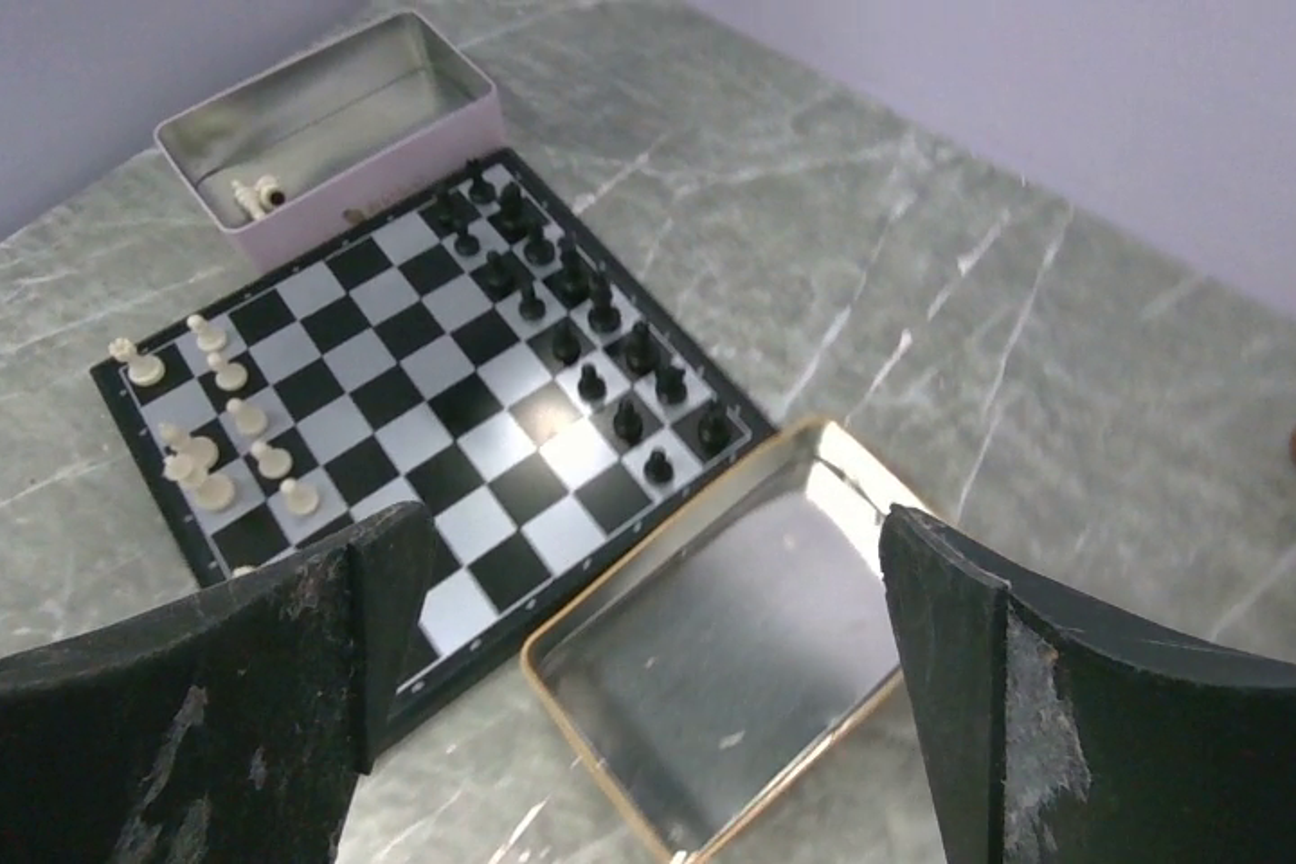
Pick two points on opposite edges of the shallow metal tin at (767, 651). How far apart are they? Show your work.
True span ≈ 12.8 cm
Opposite edges: (661, 527), (840, 737)
Span in pixels = √((840 - 661)² + (737 - 527)²) = 276 px
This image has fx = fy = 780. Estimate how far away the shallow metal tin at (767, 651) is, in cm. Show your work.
Distance = focal length × true span / span in pixels = 780 × 12.8 / 276 = 36.2 cm
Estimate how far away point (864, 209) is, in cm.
51.8
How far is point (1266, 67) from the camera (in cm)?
40.2
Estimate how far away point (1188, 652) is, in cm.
7.7
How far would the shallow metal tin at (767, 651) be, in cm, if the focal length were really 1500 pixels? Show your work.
Distance = focal length × true span / span in pixels = 1500 × 12.8 / 276 = 69.6 cm
